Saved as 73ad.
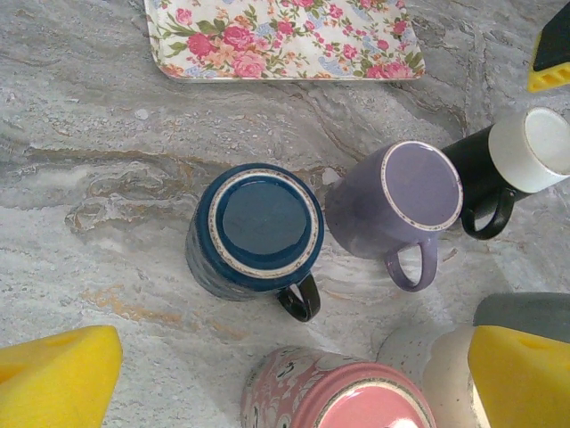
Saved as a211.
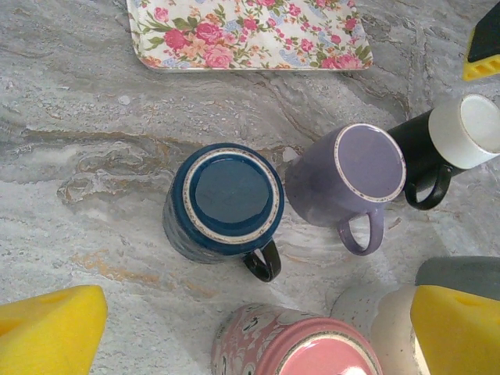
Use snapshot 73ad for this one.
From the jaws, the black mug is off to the right as seen in the photo.
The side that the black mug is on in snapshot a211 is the right.
